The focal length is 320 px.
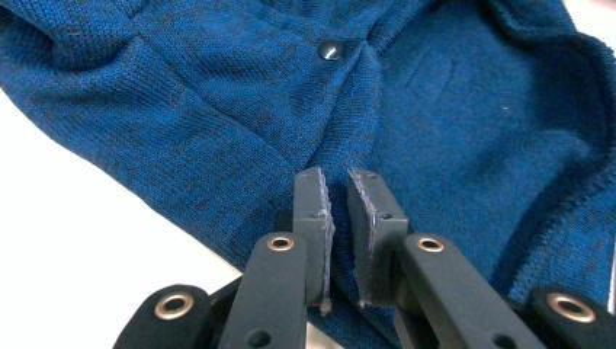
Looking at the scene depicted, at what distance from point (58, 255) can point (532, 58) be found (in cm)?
24.8

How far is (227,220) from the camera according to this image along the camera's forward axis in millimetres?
98

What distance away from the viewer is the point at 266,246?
0.068m

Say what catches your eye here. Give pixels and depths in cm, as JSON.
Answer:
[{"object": "dark snap button", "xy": [330, 50], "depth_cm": 13.8}]

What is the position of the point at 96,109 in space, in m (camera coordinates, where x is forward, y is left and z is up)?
(0.111, 0.075, 0.023)

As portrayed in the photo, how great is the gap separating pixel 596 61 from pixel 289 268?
19.0 centimetres

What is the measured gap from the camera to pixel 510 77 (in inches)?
6.86

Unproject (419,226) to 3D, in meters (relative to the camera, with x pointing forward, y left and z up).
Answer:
(0.113, -0.040, -0.018)

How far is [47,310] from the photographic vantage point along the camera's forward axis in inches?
4.24

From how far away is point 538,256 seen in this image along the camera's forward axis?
0.104 m

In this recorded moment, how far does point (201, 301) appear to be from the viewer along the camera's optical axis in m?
0.056

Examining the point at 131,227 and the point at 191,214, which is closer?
the point at 191,214

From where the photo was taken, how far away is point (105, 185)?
0.412 feet

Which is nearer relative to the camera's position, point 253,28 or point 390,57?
point 253,28

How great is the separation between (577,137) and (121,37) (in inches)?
7.81

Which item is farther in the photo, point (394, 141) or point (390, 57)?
point (390, 57)

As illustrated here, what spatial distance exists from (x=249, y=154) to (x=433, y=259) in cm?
6.7

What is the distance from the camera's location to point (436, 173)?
0.434ft
